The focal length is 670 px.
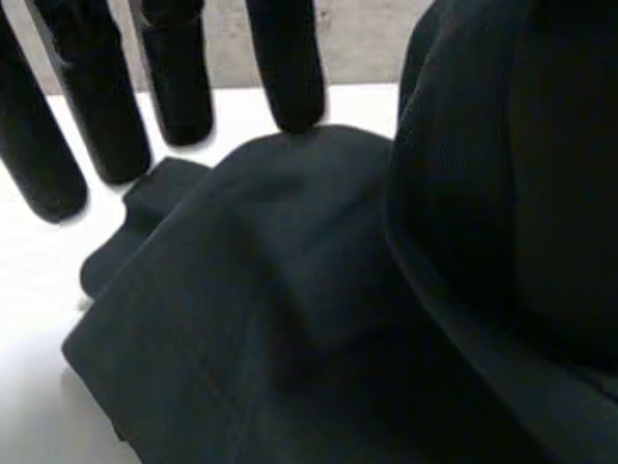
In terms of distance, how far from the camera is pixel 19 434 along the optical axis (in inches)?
11.55

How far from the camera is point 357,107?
69.7cm

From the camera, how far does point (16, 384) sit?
31.9cm

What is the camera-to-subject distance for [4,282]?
388 mm

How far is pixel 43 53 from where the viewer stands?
670mm

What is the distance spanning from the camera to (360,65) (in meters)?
0.80

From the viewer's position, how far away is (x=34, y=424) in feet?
0.98

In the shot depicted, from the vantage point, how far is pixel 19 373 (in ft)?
1.07
